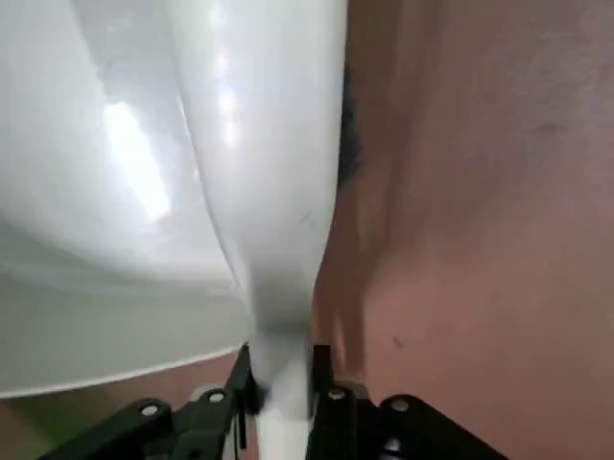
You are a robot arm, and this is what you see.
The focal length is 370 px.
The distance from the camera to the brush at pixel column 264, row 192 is 10 cm.
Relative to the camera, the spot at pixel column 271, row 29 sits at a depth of 8 cm.
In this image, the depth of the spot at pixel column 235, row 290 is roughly 19 cm.
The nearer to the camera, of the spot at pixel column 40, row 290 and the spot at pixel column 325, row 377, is the spot at pixel column 325, row 377.
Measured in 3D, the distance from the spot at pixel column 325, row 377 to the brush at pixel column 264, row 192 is 7 cm.
